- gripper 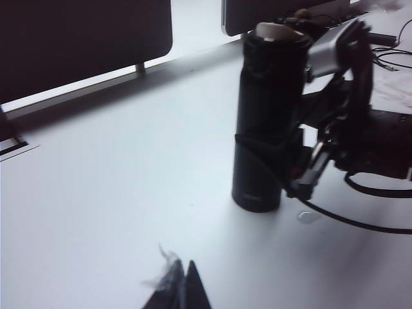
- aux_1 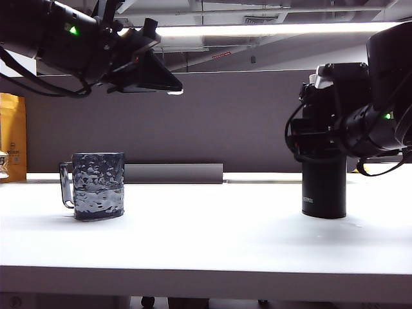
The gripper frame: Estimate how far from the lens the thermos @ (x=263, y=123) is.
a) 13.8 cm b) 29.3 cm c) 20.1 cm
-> b
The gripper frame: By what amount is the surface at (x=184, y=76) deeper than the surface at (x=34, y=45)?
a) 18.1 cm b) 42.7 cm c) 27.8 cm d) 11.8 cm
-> a
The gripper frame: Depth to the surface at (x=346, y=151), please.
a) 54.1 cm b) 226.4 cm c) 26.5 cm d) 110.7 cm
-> c
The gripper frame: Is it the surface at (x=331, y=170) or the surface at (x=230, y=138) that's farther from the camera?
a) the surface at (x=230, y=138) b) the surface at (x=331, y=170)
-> a
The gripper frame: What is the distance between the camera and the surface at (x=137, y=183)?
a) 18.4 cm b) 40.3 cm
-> b
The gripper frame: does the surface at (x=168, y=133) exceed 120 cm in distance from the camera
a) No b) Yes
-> a
